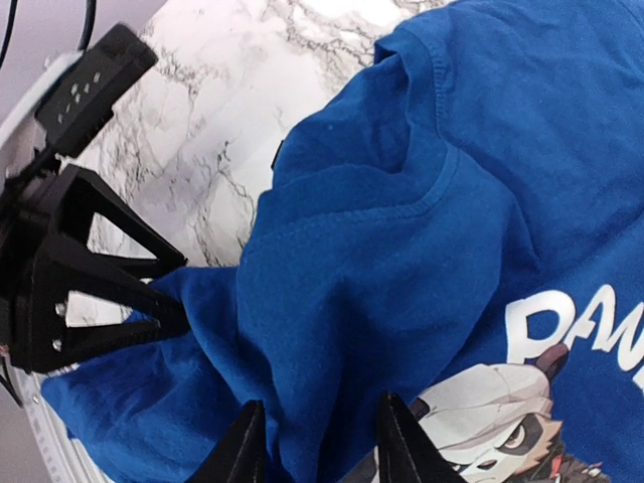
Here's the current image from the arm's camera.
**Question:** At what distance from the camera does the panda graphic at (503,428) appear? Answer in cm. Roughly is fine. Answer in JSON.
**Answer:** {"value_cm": 11}

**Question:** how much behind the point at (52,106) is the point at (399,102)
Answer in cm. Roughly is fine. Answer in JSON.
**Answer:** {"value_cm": 5}

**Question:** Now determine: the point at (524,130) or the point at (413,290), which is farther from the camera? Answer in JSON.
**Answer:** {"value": "point at (524,130)"}

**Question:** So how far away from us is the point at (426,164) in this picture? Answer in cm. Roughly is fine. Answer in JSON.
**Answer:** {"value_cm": 12}

